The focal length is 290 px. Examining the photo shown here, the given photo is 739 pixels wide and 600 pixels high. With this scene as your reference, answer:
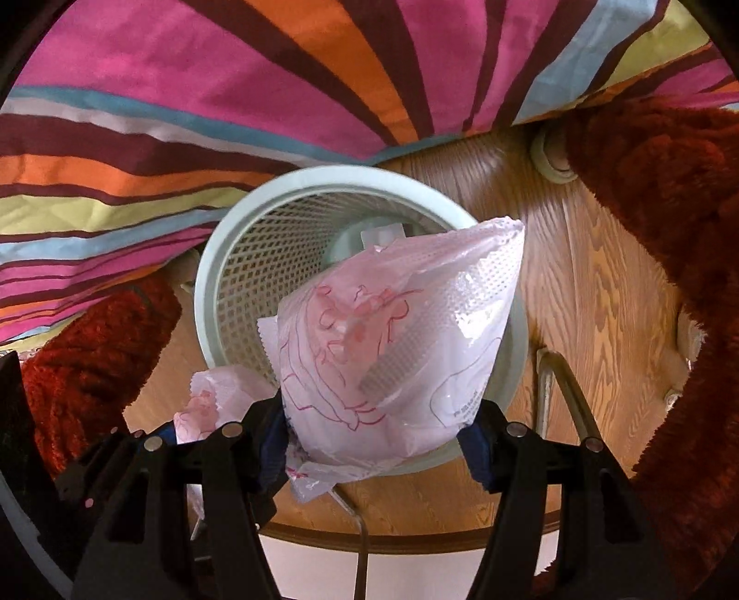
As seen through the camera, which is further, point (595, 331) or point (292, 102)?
point (595, 331)

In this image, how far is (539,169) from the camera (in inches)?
11.93

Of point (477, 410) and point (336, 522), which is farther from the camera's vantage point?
point (336, 522)

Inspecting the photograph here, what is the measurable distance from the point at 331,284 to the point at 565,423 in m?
0.582

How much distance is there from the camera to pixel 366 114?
121mm

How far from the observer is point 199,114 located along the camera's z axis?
0.063 meters

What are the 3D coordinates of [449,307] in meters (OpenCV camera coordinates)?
(0.018, 0.001, 0.068)

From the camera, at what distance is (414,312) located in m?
0.069

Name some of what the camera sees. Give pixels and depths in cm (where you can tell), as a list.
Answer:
- striped cloth [231, 93]: 6.1 cm
- white mesh wastebasket [208, 277]

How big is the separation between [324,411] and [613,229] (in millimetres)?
470

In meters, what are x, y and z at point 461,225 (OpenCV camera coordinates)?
(0.046, -0.041, 0.142)

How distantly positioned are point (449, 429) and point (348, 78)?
0.123 m

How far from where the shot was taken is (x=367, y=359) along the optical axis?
7.3 centimetres

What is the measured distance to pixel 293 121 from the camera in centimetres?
9.9

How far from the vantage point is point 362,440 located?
2.97 inches

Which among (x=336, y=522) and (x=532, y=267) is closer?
(x=532, y=267)

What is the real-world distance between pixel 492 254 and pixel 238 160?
124mm

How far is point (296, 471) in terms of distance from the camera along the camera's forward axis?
94mm
